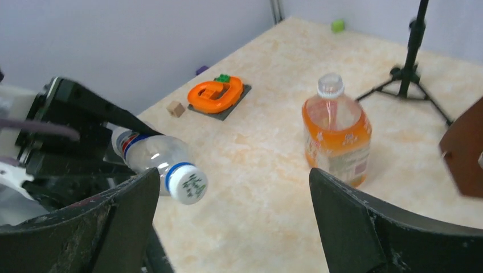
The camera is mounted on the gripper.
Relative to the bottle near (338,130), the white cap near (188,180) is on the left in the image.
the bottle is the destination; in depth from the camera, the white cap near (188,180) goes farther
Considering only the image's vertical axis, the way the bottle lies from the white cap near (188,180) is up.
